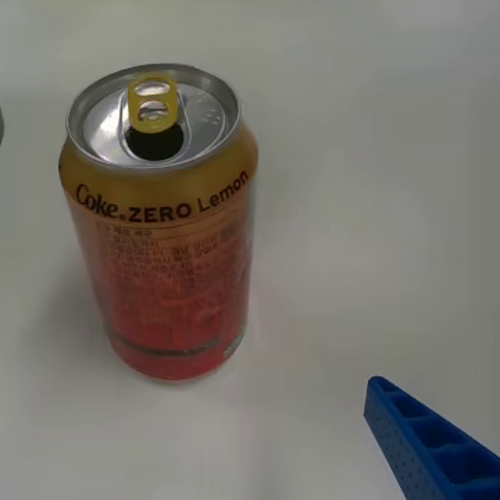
the can physical width (centimetres) = 6
